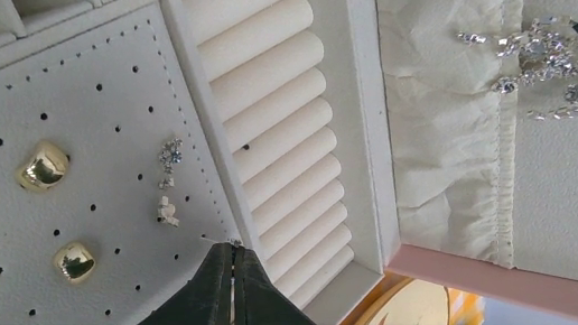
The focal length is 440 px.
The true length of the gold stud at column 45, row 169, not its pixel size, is 12 mm.
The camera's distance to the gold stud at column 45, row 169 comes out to 108 mm.
